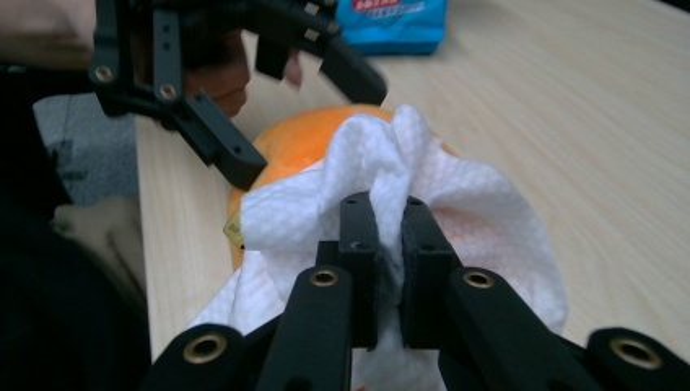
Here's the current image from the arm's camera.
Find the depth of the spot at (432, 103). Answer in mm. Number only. 310
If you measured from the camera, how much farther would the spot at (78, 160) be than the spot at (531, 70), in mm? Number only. 884
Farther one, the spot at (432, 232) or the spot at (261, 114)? spot at (261, 114)
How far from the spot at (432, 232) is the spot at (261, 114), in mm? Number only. 256
